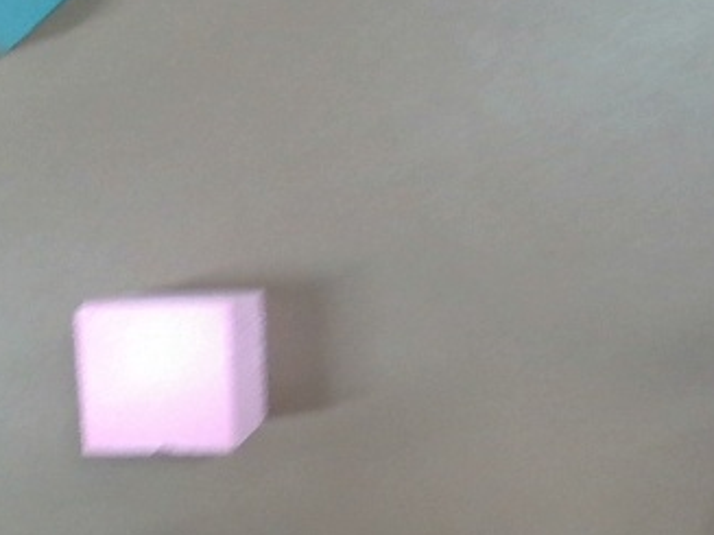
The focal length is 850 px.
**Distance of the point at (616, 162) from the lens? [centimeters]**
The depth is 37 cm.

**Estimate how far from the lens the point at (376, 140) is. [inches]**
Estimated at 15 in.

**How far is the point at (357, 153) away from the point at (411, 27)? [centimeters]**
About 6 cm.

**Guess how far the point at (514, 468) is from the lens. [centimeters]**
About 38 cm from the camera.

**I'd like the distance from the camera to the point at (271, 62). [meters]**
Close to 0.38 m.

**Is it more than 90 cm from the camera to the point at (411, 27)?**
No

